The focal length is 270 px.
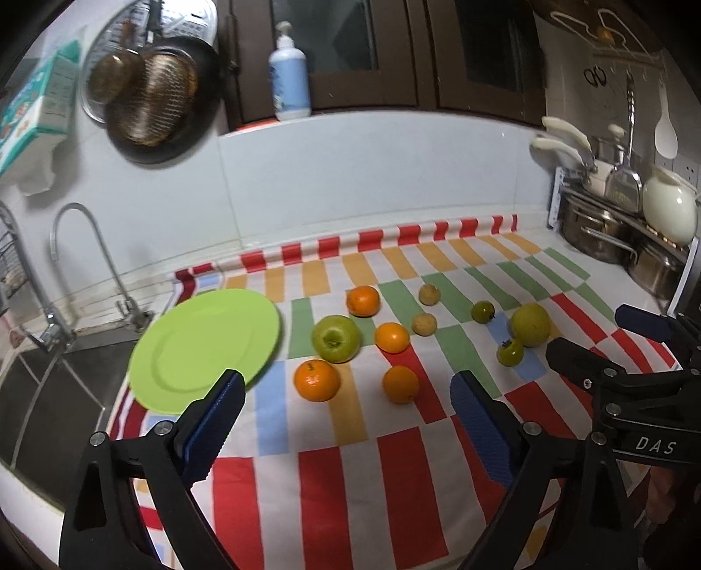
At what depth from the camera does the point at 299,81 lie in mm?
321

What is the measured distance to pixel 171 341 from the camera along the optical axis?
316mm

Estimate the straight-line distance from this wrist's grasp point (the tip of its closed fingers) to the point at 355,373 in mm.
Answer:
140

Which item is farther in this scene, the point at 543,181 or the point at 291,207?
the point at 543,181

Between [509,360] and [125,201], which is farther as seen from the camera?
[125,201]

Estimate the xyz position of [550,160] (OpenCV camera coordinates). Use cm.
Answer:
(49.7, -33.6, 45.4)

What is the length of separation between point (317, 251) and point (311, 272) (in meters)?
0.048

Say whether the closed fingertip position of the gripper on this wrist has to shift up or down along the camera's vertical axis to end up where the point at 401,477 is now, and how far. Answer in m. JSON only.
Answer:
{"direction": "down", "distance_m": 0.104}

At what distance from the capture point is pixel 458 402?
0.100m

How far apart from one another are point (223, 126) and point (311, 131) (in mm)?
158

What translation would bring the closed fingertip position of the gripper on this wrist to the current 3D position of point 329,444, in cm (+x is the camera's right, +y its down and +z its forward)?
(-1.5, 8.8, 7.2)

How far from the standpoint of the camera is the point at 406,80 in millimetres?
386

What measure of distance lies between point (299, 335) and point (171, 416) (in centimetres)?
18.0

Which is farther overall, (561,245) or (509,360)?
(561,245)

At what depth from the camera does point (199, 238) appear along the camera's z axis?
0.426 meters

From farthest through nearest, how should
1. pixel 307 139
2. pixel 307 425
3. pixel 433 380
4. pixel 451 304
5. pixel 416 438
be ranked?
1. pixel 307 139
2. pixel 451 304
3. pixel 433 380
4. pixel 307 425
5. pixel 416 438

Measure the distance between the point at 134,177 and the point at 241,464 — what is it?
47.5 cm

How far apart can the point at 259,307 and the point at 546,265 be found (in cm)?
48.9

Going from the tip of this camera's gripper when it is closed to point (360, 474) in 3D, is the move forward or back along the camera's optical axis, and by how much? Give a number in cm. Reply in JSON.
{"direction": "forward", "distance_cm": 4.8}

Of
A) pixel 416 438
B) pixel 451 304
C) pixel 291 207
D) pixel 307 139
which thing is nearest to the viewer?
pixel 416 438

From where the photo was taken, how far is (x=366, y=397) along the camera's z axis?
240 millimetres

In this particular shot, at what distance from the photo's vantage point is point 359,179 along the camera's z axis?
0.429 metres

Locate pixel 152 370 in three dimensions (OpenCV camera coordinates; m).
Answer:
(-0.247, 0.092, 0.267)

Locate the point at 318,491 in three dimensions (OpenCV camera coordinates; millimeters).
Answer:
(-22, 149, 168)

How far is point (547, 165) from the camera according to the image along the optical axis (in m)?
0.461

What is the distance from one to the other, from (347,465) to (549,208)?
73.2cm

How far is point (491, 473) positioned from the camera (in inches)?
2.54
